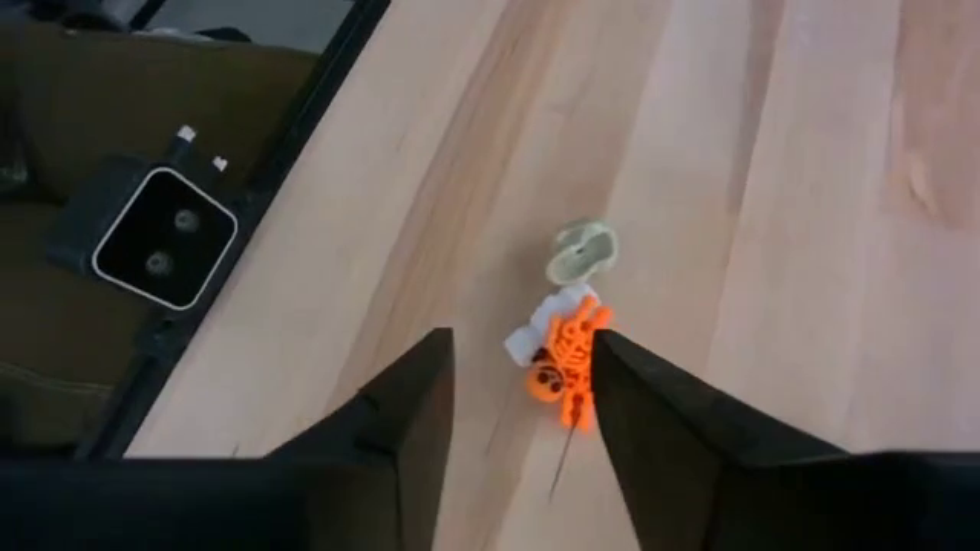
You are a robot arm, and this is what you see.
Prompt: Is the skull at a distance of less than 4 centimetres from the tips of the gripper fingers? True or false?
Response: false

